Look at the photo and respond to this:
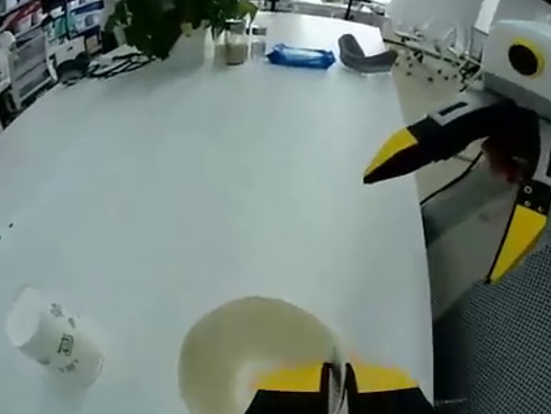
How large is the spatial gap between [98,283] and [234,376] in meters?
0.218

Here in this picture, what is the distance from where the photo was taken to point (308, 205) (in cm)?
31.9

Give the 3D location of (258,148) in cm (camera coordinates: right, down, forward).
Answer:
(-2.6, -8.3, 39.4)

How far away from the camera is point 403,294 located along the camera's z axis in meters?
0.241

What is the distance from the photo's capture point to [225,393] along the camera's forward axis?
103 millimetres

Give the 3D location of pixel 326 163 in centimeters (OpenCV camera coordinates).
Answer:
(6.9, -6.1, 37.6)

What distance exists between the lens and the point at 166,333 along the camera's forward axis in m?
0.214

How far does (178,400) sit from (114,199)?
0.256 metres

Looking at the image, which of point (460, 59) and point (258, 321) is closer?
point (258, 321)

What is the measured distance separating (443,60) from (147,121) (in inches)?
200.55

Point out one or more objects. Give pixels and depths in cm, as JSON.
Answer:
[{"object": "tabletop", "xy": [210, 168], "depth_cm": 36.3}]

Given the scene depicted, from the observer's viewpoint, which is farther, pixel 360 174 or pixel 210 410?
pixel 360 174

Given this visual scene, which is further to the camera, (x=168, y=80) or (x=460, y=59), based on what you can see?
(x=460, y=59)

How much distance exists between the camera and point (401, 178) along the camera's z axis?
0.361 meters

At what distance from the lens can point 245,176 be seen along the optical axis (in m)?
0.352

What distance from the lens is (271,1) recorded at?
5.678 feet

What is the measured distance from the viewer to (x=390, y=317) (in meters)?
0.224

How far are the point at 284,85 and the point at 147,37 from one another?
0.387 m
